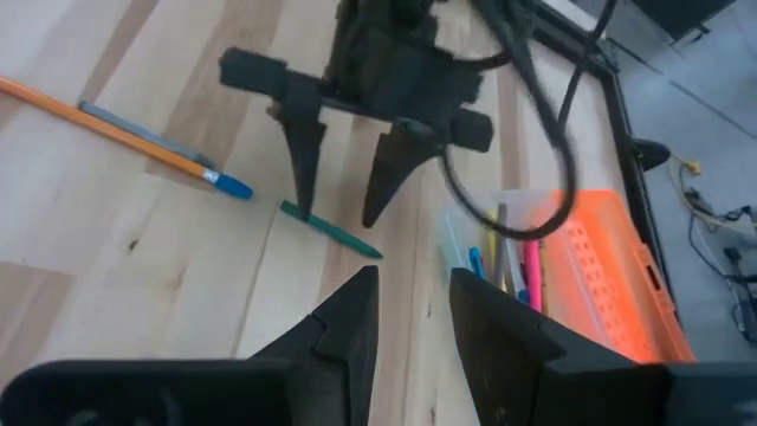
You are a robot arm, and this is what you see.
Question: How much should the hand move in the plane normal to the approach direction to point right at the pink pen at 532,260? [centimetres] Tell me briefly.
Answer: You'd move 13.3 cm right and 10.9 cm down.

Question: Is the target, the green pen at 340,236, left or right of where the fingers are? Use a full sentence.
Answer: To bring the tool in line with the green pen at 340,236, nudge it left.

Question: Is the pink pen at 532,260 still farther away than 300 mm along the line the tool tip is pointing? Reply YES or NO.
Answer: NO

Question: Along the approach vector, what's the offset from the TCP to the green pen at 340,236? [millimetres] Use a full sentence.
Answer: For the fingertips to be even with the green pen at 340,236, the arm must advance 175 mm.

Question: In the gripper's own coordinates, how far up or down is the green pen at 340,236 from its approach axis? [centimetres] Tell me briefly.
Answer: You'd move 6.2 cm down.

